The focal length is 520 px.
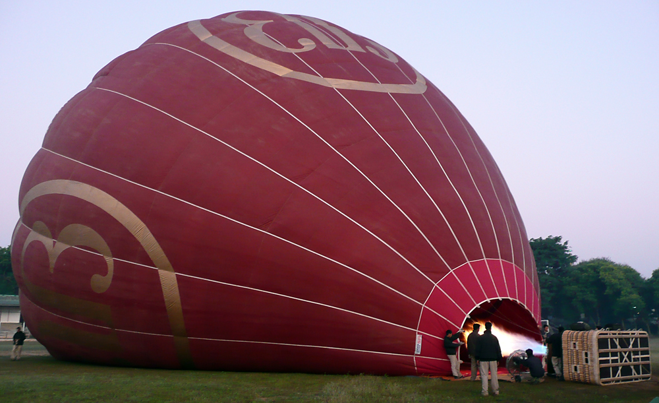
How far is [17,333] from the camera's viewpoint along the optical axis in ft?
36.9

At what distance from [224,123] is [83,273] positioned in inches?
133

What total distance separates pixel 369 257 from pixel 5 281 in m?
44.9

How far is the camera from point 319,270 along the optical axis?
24.6 ft

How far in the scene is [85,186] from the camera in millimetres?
8711

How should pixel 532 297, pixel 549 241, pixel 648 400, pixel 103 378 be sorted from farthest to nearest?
pixel 549 241 > pixel 532 297 > pixel 103 378 > pixel 648 400

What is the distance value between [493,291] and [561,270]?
38455 millimetres

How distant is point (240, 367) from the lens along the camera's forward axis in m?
7.86

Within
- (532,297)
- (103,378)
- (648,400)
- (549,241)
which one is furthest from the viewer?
(549,241)

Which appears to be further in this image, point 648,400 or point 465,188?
point 465,188

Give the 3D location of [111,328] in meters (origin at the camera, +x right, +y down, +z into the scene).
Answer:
(-3.52, 2.04, 8.39)

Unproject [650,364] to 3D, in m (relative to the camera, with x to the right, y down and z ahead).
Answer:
(5.06, 2.57, 8.21)

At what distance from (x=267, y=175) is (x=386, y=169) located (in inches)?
73.6

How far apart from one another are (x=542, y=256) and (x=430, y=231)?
3800 centimetres

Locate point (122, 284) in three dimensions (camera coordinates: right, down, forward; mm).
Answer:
(-3248, 1301, 8148)

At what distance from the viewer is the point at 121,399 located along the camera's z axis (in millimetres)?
5762

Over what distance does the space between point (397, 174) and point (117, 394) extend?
4925 millimetres

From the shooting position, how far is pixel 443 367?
7.44m

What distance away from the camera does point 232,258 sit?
25.1 ft

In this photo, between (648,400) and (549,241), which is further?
(549,241)

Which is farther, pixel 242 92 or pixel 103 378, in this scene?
pixel 242 92

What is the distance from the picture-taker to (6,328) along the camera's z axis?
28.4m

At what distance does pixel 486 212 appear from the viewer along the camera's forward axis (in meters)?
8.67
